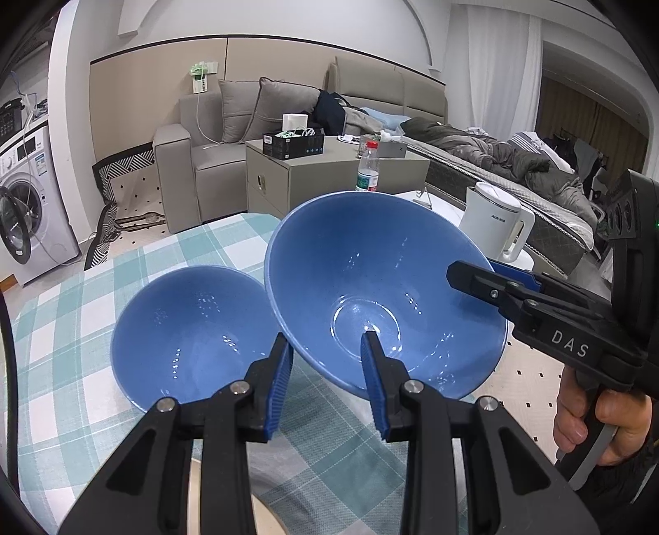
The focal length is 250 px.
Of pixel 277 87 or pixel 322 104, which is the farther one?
pixel 322 104

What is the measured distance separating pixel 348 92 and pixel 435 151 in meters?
1.009

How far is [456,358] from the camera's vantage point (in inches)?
5.94

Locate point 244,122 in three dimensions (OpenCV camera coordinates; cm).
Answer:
(-54.1, -97.6, 136.5)

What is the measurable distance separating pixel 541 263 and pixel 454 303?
1.317m

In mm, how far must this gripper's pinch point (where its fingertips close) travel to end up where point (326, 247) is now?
86

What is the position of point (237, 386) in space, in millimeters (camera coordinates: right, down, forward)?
(-31, 39, 78)

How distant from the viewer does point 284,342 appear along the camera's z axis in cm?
11.2

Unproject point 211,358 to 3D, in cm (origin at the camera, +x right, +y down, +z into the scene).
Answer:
(-12.8, 9.4, 24.7)

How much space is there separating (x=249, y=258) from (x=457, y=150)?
160.3cm

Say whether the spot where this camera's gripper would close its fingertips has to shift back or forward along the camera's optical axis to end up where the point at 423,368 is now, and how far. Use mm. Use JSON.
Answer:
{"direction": "forward", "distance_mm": 35}

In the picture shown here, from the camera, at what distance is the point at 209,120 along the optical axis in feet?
4.473

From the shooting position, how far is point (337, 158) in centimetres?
79.6

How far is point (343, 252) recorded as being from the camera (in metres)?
0.208

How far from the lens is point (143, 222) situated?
126.5cm

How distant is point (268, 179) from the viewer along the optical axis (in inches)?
33.24

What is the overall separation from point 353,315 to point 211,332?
16.6cm

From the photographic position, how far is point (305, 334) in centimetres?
14.9

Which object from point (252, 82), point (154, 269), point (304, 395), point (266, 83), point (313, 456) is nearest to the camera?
point (313, 456)

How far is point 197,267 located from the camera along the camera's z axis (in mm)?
246

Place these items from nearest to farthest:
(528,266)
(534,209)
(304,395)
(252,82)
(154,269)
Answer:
1. (304,395)
2. (154,269)
3. (528,266)
4. (534,209)
5. (252,82)

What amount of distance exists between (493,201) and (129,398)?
2.274ft

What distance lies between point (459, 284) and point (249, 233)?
414mm

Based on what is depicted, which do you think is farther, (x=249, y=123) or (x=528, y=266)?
(x=249, y=123)

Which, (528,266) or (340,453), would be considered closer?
(340,453)

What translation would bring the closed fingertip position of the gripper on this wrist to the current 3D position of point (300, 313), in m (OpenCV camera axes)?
(-0.017, -0.009, 0.028)

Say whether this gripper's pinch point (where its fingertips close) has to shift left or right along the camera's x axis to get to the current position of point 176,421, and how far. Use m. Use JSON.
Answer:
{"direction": "left", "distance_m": 0.048}
